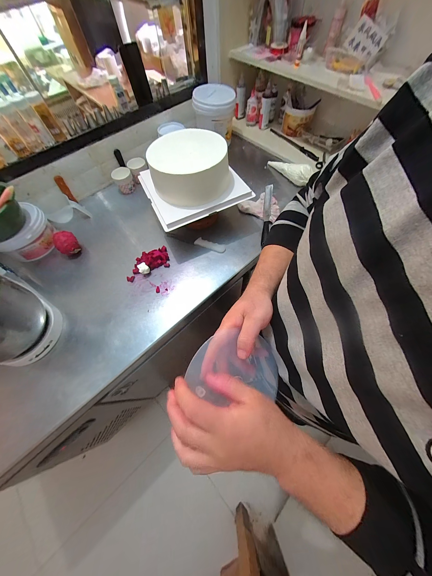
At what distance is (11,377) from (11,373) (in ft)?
0.045

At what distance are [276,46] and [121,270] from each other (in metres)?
1.283

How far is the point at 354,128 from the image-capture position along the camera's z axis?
0.907 metres

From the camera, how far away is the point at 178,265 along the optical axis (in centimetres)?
72.1

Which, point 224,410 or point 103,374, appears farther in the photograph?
point 103,374

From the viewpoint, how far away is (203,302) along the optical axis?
0.672m

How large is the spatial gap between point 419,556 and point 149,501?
4.439 feet

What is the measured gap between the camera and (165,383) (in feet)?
3.418

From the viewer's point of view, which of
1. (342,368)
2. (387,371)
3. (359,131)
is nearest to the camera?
(387,371)

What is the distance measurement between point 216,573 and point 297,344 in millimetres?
1385

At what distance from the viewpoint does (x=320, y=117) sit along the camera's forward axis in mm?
1005

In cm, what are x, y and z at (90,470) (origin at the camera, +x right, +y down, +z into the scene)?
(-70.3, 102.4, 110.1)

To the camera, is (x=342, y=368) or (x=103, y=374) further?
(x=103, y=374)

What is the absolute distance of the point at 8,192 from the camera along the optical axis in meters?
0.585

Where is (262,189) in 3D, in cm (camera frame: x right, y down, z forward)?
(21.9, -45.9, 91.4)

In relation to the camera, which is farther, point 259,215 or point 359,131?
point 359,131

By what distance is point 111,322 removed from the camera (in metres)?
0.636

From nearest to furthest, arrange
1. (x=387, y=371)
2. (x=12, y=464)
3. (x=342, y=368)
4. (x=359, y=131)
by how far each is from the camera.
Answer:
(x=387, y=371) → (x=342, y=368) → (x=12, y=464) → (x=359, y=131)

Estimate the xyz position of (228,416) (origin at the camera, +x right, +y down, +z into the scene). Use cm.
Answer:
(1.3, 13.2, 20.1)

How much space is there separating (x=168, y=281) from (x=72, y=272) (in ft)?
1.226

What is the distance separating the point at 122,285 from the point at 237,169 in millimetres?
811

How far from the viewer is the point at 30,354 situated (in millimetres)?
558

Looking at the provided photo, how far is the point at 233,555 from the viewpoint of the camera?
2.987ft
